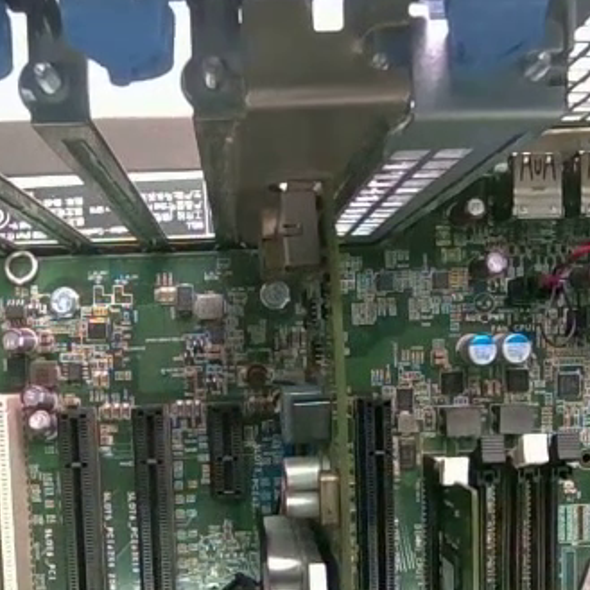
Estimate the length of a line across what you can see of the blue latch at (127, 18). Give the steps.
True size ≈ 1.2 cm
Edges: (63, 18), (173, 18)
Size in pixels = 173 − 63 = 110 px
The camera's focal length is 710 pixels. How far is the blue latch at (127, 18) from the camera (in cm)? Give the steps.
Distance from the camera = focal length × true size ÷ size in pixels = 710 × 1.2 ÷ 110 = 7.7 cm
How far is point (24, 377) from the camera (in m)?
0.196
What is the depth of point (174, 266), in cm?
19.6
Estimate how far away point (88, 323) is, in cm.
19.6
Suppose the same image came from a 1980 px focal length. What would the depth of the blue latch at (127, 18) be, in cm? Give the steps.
Distance from the camera = focal length × true size ÷ size in pixels = 1980 × 1.2 ÷ 110 = 21.6 cm
